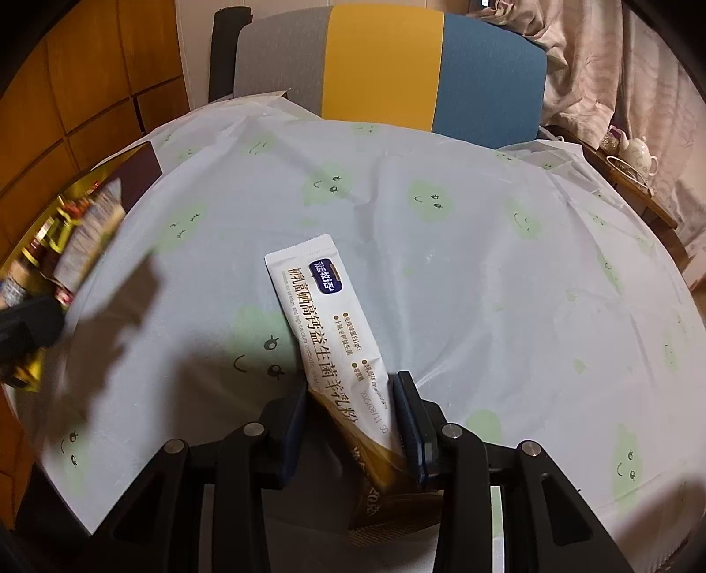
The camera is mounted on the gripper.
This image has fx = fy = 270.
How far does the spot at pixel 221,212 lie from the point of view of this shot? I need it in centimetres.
about 19.8 cm

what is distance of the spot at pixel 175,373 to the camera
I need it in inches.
about 4.7 in

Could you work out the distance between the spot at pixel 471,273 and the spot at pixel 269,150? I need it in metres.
about 0.259 m

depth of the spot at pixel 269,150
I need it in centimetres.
about 26.9 cm

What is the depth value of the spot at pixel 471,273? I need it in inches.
about 6.6 in

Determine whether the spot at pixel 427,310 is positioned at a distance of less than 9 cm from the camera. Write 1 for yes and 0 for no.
0

